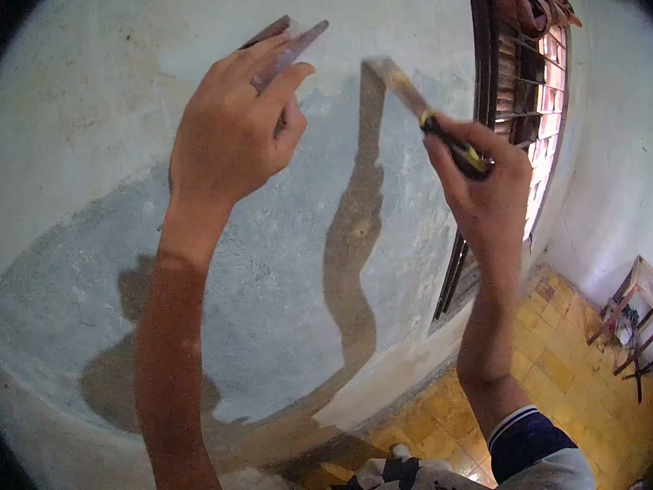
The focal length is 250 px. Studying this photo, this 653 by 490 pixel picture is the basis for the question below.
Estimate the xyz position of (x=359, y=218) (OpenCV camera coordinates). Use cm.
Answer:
(4.2, -3.5, 32.1)

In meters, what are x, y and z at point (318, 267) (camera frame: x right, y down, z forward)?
(-0.011, 0.029, 0.329)

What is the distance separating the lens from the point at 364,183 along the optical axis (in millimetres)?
294

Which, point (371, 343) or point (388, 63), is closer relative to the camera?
point (388, 63)

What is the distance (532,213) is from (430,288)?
777mm

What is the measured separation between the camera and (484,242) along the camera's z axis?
0.162 metres

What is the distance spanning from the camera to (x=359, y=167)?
0.276 meters

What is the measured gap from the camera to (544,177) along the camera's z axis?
2.423ft

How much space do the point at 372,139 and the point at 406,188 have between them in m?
0.104

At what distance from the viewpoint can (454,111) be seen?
0.296 m

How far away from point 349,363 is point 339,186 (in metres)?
0.453

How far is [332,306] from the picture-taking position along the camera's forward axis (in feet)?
1.292

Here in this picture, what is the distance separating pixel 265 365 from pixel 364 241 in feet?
0.898

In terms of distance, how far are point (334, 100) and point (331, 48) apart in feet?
0.181

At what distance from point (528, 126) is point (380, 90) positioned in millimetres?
636

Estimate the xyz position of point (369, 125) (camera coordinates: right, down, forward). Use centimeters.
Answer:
(4.6, -13.1, 25.0)

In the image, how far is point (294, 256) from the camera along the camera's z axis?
30.0 centimetres

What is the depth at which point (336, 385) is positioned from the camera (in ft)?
2.004

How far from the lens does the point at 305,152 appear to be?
0.235 meters
